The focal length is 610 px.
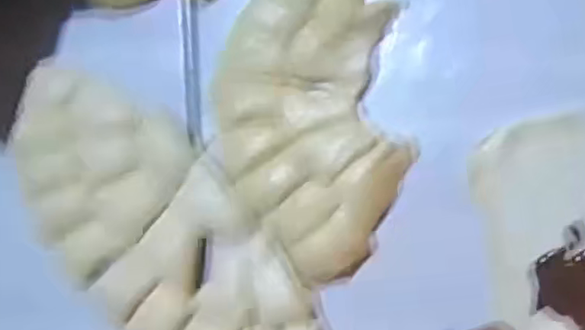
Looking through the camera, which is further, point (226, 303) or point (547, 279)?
point (226, 303)

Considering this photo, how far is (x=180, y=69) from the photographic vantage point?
445 millimetres

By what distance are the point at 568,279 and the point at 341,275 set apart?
14.4 cm

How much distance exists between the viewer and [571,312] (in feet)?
1.170

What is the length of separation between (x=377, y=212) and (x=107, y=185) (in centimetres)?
18.7

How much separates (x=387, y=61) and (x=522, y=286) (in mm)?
170

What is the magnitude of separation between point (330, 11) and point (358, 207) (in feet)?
0.429

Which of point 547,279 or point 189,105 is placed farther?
point 189,105

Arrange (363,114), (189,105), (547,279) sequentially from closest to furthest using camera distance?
(547,279) → (363,114) → (189,105)

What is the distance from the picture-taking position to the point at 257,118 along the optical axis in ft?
1.346

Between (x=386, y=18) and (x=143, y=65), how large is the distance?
175mm

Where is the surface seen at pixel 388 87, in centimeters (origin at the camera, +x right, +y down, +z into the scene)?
(6.5, -5.2, 40.1)

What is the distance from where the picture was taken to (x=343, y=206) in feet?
1.278

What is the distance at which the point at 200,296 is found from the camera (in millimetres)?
414

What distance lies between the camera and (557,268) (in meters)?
0.362

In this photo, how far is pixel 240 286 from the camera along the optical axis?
0.408 metres

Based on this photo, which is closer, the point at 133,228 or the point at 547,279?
the point at 547,279

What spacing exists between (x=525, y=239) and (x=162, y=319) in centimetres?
24.3

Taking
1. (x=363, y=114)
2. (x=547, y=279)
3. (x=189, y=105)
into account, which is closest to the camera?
(x=547, y=279)

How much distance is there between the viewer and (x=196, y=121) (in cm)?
44.0

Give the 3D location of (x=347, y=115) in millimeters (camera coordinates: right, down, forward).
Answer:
(37, -33, 401)

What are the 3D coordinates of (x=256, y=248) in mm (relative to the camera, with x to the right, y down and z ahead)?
(-22, 55, 407)

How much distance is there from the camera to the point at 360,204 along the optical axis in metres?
0.391
